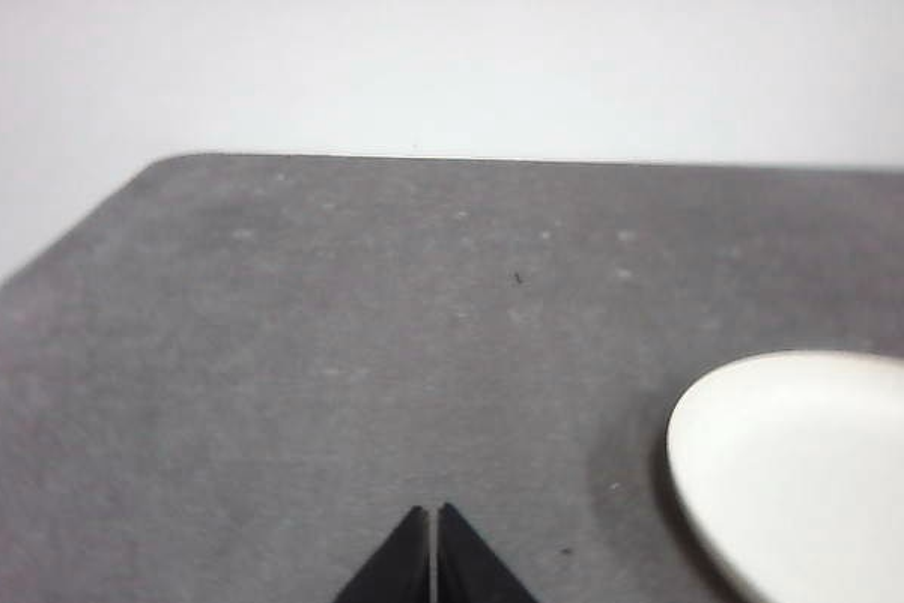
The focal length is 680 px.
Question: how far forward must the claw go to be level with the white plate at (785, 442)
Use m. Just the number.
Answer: 0.19

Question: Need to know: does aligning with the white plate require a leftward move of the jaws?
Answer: No.

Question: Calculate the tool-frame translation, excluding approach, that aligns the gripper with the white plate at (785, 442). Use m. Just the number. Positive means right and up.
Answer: [0.17, -0.08]

